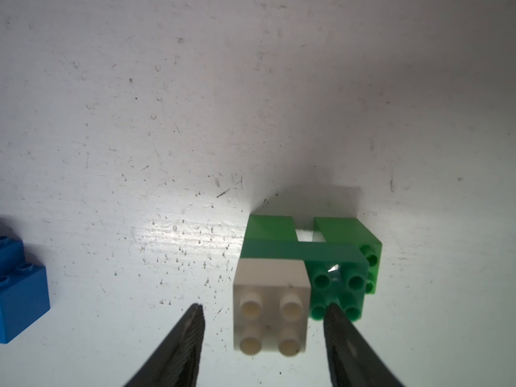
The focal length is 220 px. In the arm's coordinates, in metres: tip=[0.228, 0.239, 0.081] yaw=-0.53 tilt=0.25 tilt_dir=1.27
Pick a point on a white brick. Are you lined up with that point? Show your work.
White brick: at (271, 311)
Spot straight below the gripper: (265, 315)
Error right in the image ~ 0.002 m
Error up in the image ~ 0.006 m
Image right, in the arm's axes = (cos(yaw), sin(yaw)) = (cos(-0.53), sin(-0.53)) = (0.863, -0.506)
Image up, in the arm's axes = (-sin(yaw), cos(yaw)) = (0.506, 0.863)
Move = error right * image right + error up * image up = 0.002 * (0.863, -0.506) + 0.006 * (0.506, 0.863) = (0.005, 0.004) m
Target = tip + move = (0.228, 0.239) + (0.005, 0.004) = (0.233, 0.243) m
Length of the move = sqrt(0.005**2 + 0.004**2) = 0.006 m
Lined up (within 0.02 m)? 0.006 < 0.02, so yes
